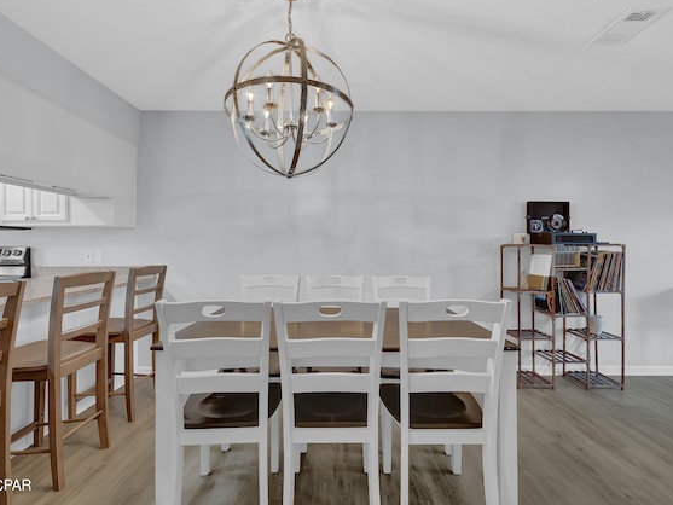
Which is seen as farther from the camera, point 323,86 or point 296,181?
point 296,181

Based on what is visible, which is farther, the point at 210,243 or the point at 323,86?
the point at 210,243

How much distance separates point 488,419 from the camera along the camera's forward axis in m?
1.72

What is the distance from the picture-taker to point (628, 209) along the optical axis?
158 inches

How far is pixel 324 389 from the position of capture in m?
1.70

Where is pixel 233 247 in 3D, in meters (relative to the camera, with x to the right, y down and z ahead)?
(-0.97, -0.05, 3.98)

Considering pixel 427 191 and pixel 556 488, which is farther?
pixel 427 191

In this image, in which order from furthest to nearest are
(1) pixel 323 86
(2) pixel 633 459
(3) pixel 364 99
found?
(3) pixel 364 99 > (2) pixel 633 459 > (1) pixel 323 86

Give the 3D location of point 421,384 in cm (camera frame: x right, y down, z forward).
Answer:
(34, 53, 171)

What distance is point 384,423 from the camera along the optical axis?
2.27 metres

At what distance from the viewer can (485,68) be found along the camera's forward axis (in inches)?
121

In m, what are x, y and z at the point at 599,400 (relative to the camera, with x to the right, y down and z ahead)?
(2.05, 1.15, 3.33)

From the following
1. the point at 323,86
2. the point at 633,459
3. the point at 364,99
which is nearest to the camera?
the point at 323,86

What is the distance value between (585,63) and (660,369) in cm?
290

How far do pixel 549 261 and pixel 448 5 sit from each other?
7.37 feet

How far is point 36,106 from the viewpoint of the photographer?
2703 millimetres

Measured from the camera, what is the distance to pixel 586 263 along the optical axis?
3.61m

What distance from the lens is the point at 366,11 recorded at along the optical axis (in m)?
2.33

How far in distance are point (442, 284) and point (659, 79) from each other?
2308 millimetres

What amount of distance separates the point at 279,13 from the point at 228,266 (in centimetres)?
229

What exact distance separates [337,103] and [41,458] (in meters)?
3.36

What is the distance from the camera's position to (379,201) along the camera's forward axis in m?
4.00

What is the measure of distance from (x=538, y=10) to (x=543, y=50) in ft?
1.73
